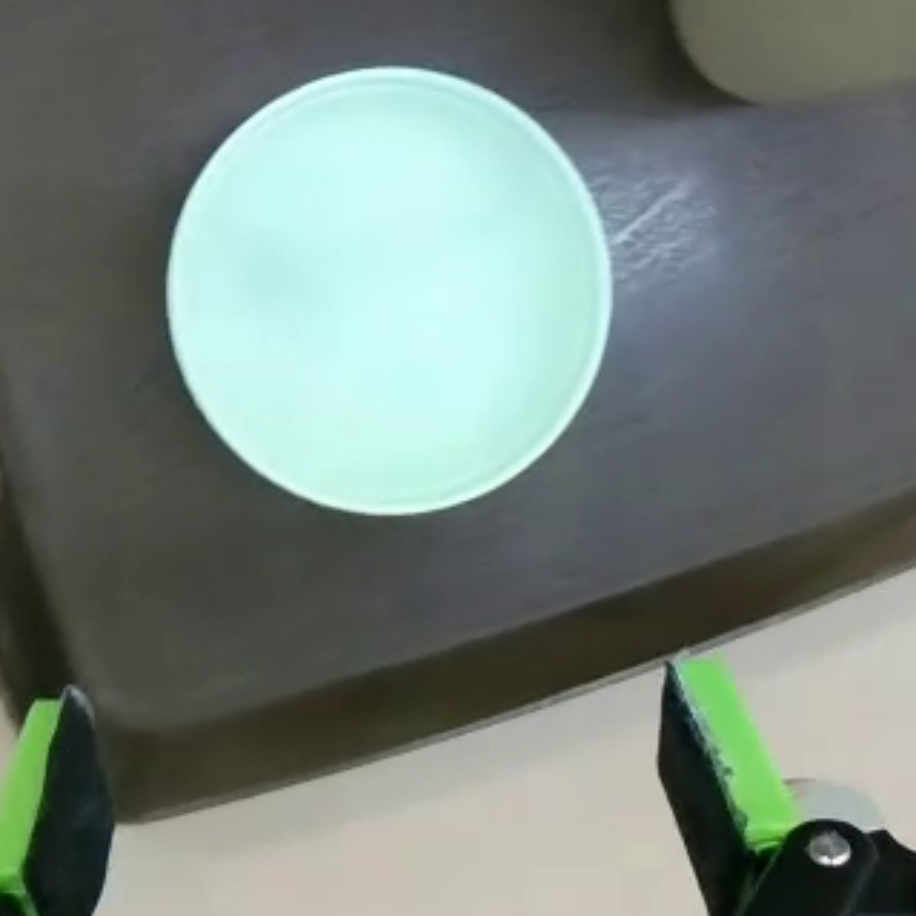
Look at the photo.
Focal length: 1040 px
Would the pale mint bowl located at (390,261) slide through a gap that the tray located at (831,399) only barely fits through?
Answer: Yes.
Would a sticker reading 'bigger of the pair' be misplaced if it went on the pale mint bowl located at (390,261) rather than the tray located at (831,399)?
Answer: Yes.
